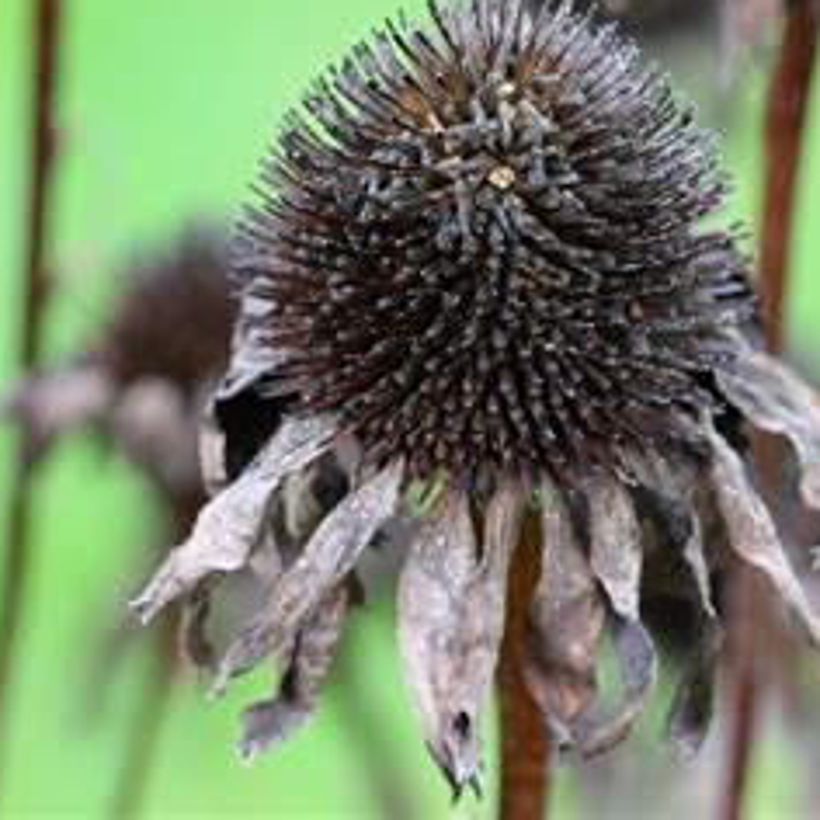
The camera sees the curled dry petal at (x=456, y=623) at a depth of 36.1 cm.
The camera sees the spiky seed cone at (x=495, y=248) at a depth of 36.2 cm.
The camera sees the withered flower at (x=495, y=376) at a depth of 36.9 cm.
